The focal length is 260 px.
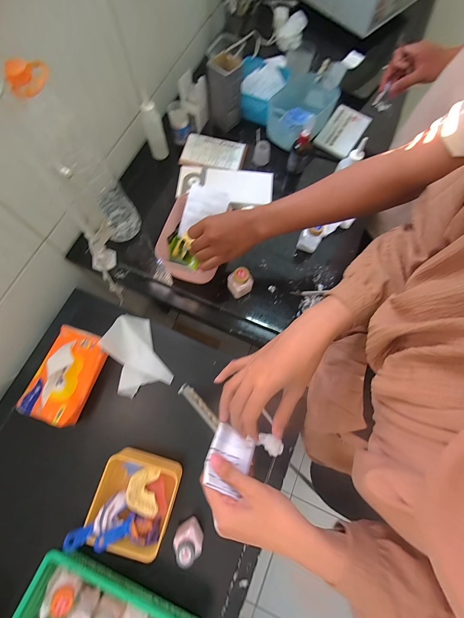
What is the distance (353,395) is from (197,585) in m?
0.53

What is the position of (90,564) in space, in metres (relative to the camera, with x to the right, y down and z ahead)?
(-0.251, 0.454, 0.457)

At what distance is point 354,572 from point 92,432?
0.83 m

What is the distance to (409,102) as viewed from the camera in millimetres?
601

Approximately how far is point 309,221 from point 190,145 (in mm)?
479

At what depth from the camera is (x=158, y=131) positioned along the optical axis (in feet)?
2.10

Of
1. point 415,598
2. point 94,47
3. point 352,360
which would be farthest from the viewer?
point 94,47

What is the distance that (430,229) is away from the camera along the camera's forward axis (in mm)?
284

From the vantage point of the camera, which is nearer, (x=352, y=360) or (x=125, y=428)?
(x=352, y=360)

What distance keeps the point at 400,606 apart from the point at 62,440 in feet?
2.85

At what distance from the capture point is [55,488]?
2.312ft

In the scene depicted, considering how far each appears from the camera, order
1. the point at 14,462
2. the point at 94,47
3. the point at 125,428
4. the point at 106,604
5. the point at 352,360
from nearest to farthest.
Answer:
the point at 352,360 < the point at 106,604 < the point at 94,47 < the point at 14,462 < the point at 125,428

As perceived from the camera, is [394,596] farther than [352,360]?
No

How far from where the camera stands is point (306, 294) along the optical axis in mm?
554

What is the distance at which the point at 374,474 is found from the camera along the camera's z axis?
0.23 m

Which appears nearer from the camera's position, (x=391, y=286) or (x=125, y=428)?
(x=391, y=286)

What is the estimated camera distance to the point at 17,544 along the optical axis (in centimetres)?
58.1

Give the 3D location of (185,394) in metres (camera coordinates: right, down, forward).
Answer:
(-0.095, 0.174, 0.523)

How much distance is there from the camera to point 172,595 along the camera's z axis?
0.50 meters

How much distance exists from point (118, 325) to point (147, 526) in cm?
37.5

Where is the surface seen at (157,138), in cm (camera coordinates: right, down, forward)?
(-18.9, -43.0, 64.9)

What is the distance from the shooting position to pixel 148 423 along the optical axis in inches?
35.20

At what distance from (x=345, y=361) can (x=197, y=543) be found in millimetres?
412
